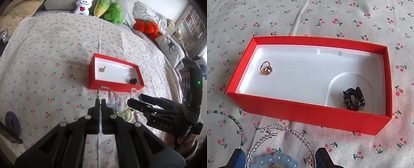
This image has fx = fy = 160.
z offset the cherry-print bedsheet at [413, 55] from the red box at [301, 110] (m) = 0.062
estimated depth of point [280, 167] (m) = 0.171
point [266, 75]/point [266, 1] closer to camera = point [266, 75]
distance from camera to point [403, 112] (m) = 0.188
sensor-to-point [361, 109] distance (m) = 0.165
point [345, 136] observed depth (m) = 0.181
distance from the red box at [301, 110] to point [227, 103] (m) = 0.129
viewer distance to point [227, 103] (m) = 0.221
